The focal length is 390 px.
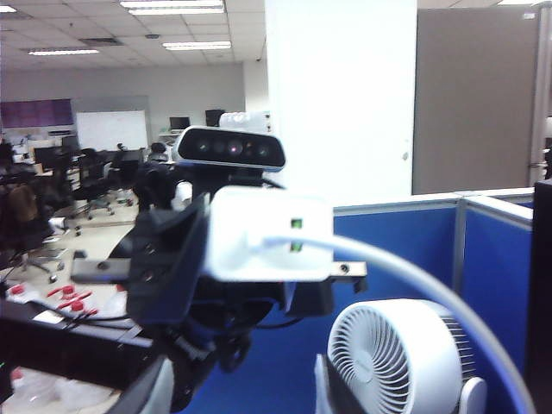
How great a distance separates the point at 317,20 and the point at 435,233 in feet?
4.258

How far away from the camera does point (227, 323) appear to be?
231mm

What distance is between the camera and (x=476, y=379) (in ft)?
1.847

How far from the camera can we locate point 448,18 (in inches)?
65.20

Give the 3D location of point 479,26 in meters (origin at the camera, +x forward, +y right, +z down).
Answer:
(1.658, 0.838, -0.756)

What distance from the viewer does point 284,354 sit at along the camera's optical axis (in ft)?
2.375

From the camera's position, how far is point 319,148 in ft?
5.761

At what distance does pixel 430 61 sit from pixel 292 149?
691 millimetres

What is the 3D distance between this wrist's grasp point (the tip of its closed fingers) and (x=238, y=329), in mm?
143

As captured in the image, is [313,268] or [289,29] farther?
[289,29]

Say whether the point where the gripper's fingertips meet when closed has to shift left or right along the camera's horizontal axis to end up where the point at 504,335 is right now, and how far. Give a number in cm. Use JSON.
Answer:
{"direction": "right", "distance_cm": 37.1}

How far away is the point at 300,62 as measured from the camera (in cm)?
172.1

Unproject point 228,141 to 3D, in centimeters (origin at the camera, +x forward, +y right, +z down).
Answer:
(25.7, -3.4, -4.2)

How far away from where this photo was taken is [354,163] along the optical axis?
1.759 meters

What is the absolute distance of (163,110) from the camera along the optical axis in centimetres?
508.1

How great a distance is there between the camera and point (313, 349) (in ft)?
2.396

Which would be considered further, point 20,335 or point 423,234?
point 423,234

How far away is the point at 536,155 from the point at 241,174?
1908 mm

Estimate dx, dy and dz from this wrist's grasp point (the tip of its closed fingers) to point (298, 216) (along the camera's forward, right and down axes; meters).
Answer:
(0.036, 0.015, -0.033)

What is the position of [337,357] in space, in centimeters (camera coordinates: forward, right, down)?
(63.5, 9.2, 24.5)

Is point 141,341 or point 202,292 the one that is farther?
point 141,341

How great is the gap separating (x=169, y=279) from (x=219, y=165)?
0.310 ft

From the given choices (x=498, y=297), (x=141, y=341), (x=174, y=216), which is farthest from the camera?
(x=498, y=297)

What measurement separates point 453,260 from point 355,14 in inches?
51.98

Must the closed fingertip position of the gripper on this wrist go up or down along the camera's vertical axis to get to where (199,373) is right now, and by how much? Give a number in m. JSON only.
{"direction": "down", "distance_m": 0.095}

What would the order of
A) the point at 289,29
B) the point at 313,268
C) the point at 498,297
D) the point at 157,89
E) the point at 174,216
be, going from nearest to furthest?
the point at 313,268 → the point at 174,216 → the point at 498,297 → the point at 289,29 → the point at 157,89

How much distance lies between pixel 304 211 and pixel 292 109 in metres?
1.669
